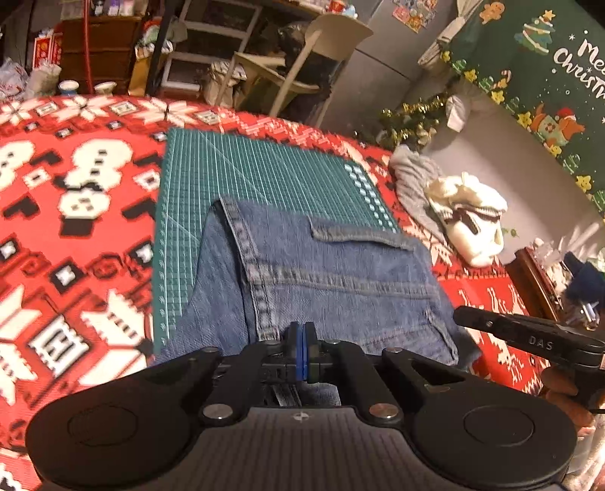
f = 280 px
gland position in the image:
not found
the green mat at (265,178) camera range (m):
0.31
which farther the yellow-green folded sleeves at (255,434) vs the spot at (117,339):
not in view
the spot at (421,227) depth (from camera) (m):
0.40
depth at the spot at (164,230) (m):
0.21
